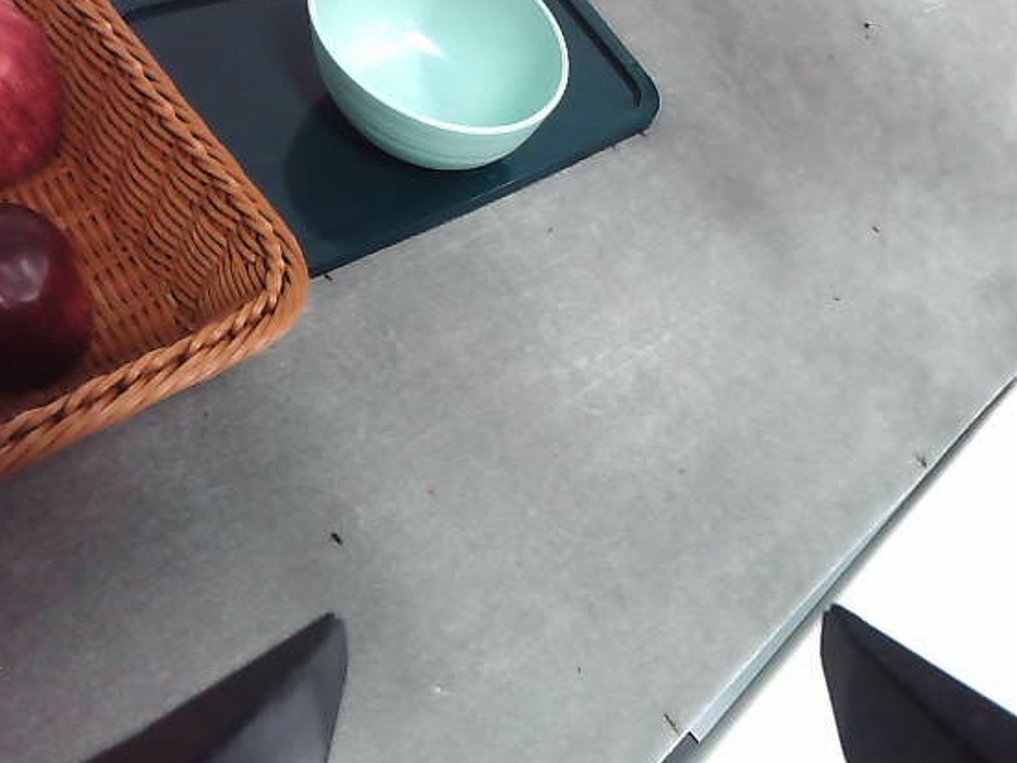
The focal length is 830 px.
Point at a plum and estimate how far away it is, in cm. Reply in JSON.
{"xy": [30, 293], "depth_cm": 27.2}
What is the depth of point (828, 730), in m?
0.383
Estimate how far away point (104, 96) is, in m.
0.323
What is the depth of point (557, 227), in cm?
44.6
